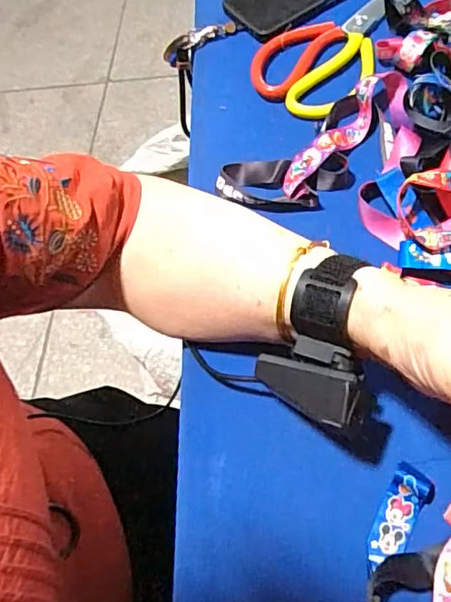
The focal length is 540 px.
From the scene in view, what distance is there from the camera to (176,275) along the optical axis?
1.136 feet

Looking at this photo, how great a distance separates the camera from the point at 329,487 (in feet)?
1.074

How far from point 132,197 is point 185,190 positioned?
35 millimetres

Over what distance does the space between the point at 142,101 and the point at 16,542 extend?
1505 millimetres

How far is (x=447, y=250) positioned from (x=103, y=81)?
1.517m

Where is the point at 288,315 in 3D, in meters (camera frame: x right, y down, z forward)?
(0.038, 0.007, 0.313)

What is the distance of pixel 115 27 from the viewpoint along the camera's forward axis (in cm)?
176.5

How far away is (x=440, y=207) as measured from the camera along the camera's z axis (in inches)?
14.73

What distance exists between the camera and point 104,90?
162.4 centimetres

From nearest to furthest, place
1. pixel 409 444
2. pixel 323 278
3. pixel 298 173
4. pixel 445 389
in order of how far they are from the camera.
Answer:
pixel 445 389, pixel 323 278, pixel 409 444, pixel 298 173

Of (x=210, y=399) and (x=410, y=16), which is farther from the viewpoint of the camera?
(x=410, y=16)

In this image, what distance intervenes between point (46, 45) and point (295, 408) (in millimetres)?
1832

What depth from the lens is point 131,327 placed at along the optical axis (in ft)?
2.880

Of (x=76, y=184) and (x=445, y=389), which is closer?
(x=445, y=389)

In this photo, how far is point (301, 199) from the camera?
40.7cm

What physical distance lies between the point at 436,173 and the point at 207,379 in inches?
8.37

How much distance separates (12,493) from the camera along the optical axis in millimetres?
289

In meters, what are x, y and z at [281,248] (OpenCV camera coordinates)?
(0.036, -0.034, 0.325)

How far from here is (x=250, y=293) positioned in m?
0.321

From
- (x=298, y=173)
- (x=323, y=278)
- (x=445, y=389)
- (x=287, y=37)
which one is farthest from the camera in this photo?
(x=287, y=37)

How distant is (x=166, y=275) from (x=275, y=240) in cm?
7.3

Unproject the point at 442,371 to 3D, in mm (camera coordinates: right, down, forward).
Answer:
(98, 31, 231)

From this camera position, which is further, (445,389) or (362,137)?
(362,137)
